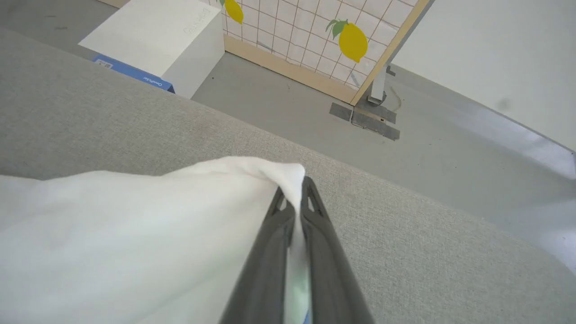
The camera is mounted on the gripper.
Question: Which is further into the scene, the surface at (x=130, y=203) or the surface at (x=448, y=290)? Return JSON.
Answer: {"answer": "surface at (x=448, y=290)"}

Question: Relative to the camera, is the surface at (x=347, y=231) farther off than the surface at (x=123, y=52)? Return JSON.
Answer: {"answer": false}

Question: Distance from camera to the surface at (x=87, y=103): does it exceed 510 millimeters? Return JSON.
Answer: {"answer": false}

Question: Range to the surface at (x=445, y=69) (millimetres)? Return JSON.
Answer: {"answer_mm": 716}

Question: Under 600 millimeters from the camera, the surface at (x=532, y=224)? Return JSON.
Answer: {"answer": false}

